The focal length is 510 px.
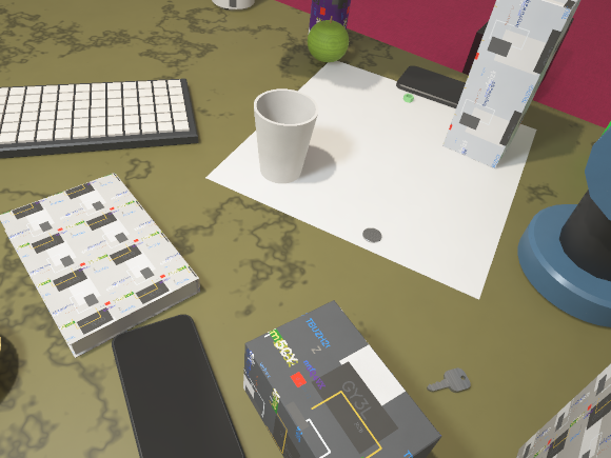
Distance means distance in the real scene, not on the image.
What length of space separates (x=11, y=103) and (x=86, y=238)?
257 mm

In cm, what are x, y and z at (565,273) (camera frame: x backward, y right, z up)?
(-48.8, 24.6, -4.2)

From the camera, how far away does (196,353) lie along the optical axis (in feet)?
1.375

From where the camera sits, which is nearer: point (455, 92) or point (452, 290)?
point (452, 290)

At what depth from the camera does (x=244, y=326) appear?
1.478 ft

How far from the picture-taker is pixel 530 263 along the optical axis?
51.3 centimetres

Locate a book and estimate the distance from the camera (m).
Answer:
(98,261), 0.456 m

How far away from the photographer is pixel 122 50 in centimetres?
75.2

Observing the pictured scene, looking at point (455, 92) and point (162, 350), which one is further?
point (455, 92)

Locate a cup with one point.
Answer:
(283,139)

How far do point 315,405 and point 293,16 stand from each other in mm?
737

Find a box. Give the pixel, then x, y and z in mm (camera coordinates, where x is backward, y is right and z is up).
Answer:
[511,63], at (-560, 225, 181)

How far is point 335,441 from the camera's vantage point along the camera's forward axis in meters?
0.320

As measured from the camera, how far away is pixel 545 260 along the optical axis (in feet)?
1.630

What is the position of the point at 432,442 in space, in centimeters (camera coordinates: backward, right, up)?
(-32.7, 8.1, -13.6)

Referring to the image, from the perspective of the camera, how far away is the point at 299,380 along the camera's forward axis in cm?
34.6

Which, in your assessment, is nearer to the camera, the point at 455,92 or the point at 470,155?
the point at 470,155

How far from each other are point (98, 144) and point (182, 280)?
0.232 metres

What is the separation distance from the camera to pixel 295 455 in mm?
349

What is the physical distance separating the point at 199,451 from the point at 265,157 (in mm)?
308
